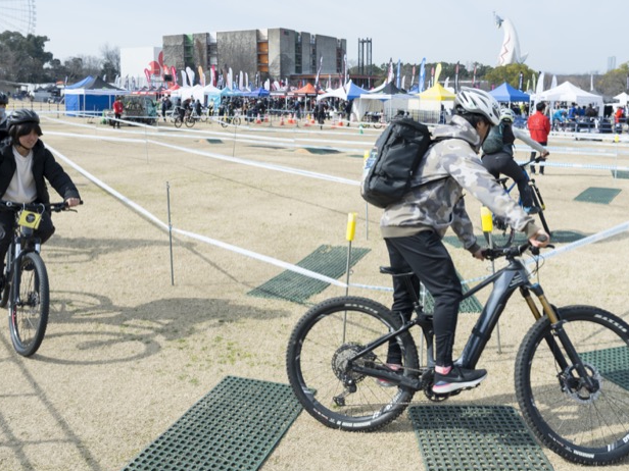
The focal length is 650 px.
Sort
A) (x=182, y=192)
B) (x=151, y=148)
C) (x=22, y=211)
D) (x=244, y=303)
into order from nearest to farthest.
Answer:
(x=22, y=211) < (x=244, y=303) < (x=182, y=192) < (x=151, y=148)

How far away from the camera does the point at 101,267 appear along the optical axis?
7.76m

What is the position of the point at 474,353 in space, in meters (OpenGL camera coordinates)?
(0.97, -0.71, -3.93)

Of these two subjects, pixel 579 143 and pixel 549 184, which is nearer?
pixel 549 184

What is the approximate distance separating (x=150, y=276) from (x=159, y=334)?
1799 mm

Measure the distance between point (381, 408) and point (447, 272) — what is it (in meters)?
1.13

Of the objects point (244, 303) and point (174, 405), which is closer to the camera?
point (174, 405)

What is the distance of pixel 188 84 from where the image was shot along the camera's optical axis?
5348 centimetres

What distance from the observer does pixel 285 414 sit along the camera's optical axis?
4307 mm

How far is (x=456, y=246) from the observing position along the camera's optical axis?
29.7 ft

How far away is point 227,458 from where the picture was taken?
3.77 metres

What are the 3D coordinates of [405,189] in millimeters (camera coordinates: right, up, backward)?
(518, 263, -3695)

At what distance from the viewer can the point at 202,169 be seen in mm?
17332

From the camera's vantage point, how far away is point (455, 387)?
3896 millimetres

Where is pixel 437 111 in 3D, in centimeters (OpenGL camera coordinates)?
(809, 815, -4290)

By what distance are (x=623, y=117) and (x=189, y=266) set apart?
38.0 m

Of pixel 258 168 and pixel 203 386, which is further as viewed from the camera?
pixel 258 168

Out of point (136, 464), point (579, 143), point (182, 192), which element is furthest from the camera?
point (579, 143)

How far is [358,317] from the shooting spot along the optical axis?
13.4 feet

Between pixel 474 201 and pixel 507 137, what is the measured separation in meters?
4.09

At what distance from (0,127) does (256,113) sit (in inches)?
1854

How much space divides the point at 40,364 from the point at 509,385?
358 cm

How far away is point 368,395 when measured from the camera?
4.44 metres
